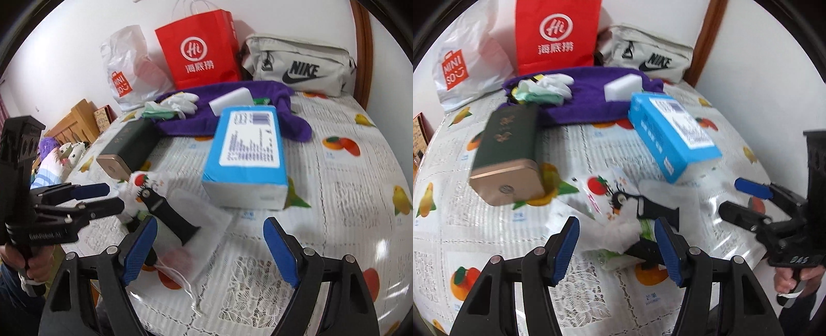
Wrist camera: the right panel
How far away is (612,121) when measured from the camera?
274 millimetres

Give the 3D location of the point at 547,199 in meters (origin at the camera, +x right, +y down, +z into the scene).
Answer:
(-0.083, 0.024, 0.175)

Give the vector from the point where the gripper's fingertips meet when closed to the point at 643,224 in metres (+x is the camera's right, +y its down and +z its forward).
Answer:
(0.028, 0.011, 0.025)

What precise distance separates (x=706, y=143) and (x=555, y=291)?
0.855 feet

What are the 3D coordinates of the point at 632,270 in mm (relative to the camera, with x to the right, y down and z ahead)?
(16, 97, 148)

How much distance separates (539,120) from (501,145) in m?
0.075

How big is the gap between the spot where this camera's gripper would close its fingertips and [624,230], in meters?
0.014

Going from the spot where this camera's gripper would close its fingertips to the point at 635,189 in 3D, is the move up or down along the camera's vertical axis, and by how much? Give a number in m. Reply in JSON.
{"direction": "up", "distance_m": 0.024}

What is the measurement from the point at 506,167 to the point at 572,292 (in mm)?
135

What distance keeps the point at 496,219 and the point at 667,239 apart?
0.605 feet

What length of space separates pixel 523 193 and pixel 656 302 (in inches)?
7.43

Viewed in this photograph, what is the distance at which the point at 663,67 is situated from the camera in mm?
414

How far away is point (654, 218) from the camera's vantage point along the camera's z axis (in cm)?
16.5

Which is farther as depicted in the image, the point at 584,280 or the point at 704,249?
the point at 704,249

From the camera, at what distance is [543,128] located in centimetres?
23.5

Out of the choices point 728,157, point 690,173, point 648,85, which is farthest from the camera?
point 648,85

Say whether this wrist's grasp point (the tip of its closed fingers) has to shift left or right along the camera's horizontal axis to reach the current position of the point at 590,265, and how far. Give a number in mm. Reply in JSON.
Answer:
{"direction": "left", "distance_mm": 27}

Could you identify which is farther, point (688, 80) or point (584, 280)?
point (688, 80)

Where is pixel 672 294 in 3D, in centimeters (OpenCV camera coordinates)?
(6.2, 12.8, 13.5)

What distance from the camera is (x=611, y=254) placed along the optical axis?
0.447ft

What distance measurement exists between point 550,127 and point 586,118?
0.209 feet

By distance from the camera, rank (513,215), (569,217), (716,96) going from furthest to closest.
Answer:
(716,96) → (513,215) → (569,217)

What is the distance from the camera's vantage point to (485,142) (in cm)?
12.9

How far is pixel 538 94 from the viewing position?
0.186 m

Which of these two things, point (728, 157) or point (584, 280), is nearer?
point (584, 280)

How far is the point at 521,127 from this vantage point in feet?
0.488

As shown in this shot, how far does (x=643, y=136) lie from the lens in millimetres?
250
